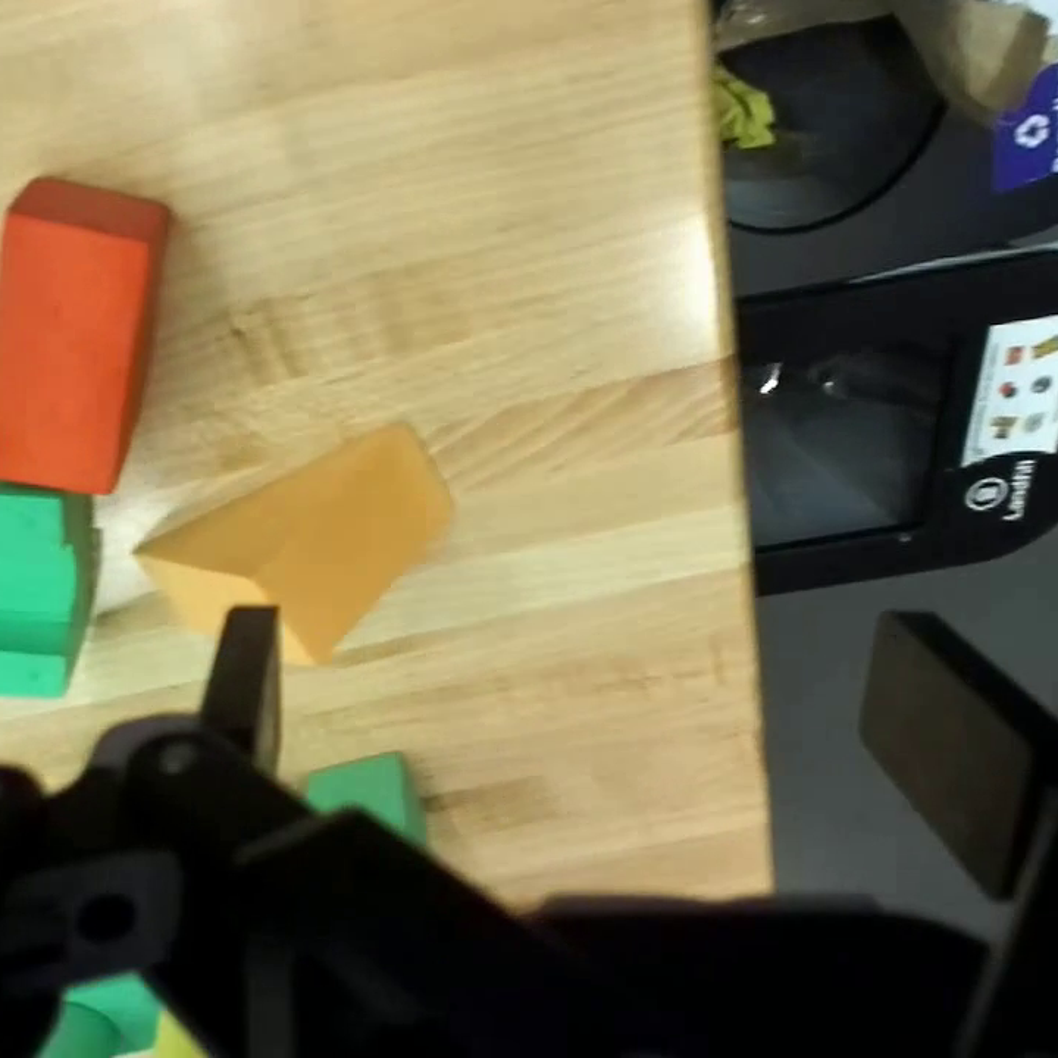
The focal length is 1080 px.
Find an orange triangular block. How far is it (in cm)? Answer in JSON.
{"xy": [303, 545], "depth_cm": 31.3}
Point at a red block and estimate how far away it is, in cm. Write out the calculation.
Pixel: (81, 237)
Edge pixels: (48, 486), (92, 189)
Size in the image = √((92 − 48)² + (486 − 189)²) = 300 px
True size ≈ 8.1 cm
Distance from the camera = focal length × true size / size in the image = 1080 × 8.1 / 300 = 29.2 cm
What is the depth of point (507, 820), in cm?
43.5
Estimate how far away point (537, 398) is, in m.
0.335
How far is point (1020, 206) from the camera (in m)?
0.763
